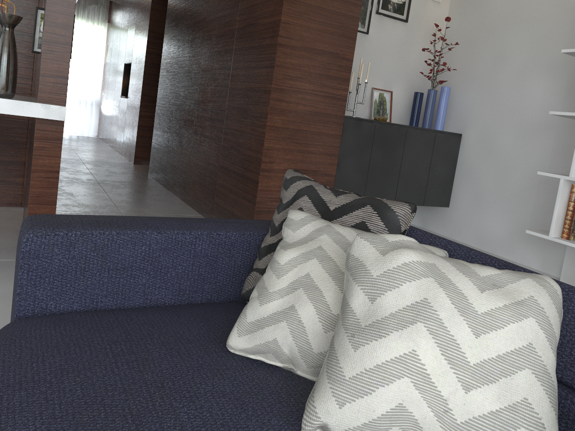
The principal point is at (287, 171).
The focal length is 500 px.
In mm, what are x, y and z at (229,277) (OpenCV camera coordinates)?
(-166, 306, 1428)

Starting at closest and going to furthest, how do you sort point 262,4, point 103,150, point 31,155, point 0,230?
point 31,155 → point 0,230 → point 262,4 → point 103,150

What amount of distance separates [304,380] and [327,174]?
2295 mm

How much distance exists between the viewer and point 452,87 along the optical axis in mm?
3981

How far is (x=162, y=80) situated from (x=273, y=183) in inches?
107

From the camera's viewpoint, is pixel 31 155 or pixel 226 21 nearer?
pixel 31 155

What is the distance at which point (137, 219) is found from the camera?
1.37m

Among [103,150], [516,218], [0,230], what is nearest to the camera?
[0,230]

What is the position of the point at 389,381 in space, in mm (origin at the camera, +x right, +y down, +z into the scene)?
(164, 339, 797)

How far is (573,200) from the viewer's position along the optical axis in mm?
2817

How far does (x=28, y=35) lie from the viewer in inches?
126

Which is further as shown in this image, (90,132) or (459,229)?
(90,132)

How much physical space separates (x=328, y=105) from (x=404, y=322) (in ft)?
7.98

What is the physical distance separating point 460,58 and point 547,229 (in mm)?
1506

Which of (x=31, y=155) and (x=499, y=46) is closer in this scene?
(x=31, y=155)

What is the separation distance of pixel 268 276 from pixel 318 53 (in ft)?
7.17

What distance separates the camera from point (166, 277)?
4.39 feet

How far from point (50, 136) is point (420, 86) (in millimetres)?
2925

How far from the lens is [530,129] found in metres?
3.35

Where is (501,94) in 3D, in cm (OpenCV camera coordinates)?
(154, -56, 358)

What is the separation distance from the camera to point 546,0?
3318 mm

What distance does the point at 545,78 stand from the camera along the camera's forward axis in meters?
3.28

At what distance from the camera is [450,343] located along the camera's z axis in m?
0.81
